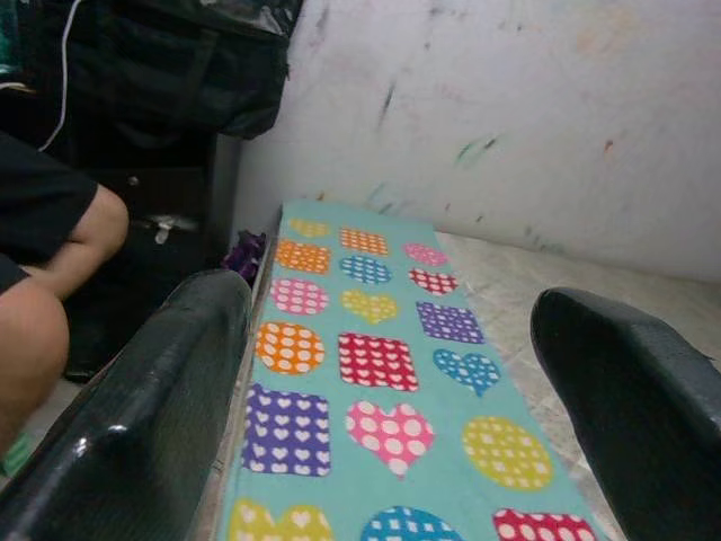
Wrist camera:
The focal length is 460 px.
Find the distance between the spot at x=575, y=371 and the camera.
8.7cm
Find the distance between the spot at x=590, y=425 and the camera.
8.1cm
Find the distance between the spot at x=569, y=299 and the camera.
9.2cm
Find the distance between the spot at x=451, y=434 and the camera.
67.0cm
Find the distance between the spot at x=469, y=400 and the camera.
74.9cm
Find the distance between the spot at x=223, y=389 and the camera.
8.5cm
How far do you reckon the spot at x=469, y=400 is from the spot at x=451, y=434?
9.4cm
